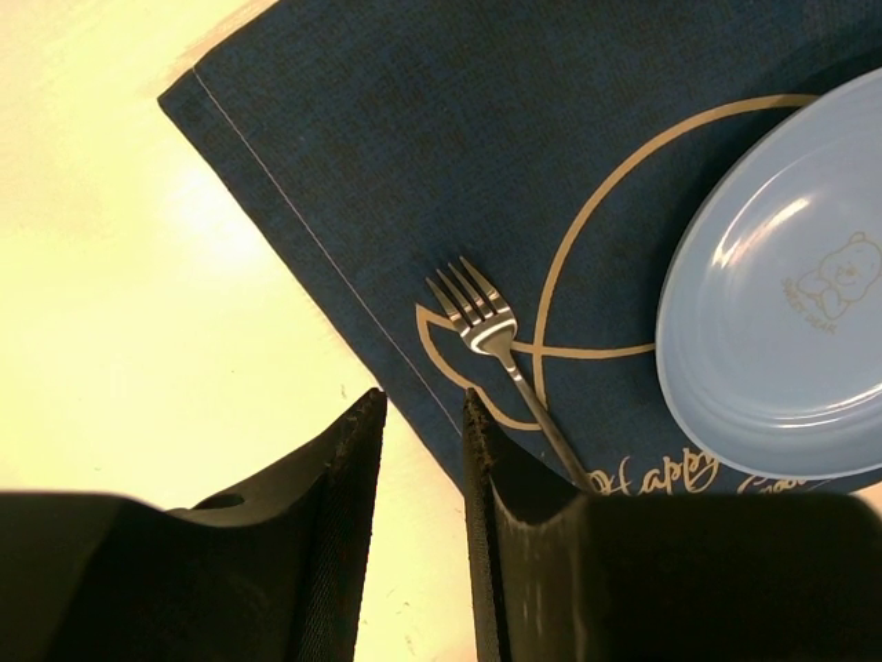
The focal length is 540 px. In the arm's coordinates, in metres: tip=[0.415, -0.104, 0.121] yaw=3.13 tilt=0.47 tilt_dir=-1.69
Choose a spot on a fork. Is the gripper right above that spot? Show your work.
Fork: at (489, 338)
Going straight down, the gripper lands at: (416, 279)
Offset right in the picture ≈ 0.034 m
Offset up in the picture ≈ -0.030 m
Picture right, in the arm's axes = (cos(yaw), sin(yaw)) = (cos(3.13), sin(3.13)) = (-1.000, 0.012)
Picture up, in the arm's axes = (-sin(yaw), cos(yaw)) = (-0.012, -1.000)
Move = offset right × picture right + offset up × picture up = 0.034 × (-1.000, 0.012) + (-0.030) × (-0.012, -1.000) = (-0.034, 0.030) m
Target = tip + move = (0.415, -0.104) + (-0.034, 0.030) = (0.381, -0.074) m
Length of the move = √((-0.034)² + 0.030²) = 0.045 m
Lined up (within 0.02 m)? 0.045 ≥ 0.02, so no
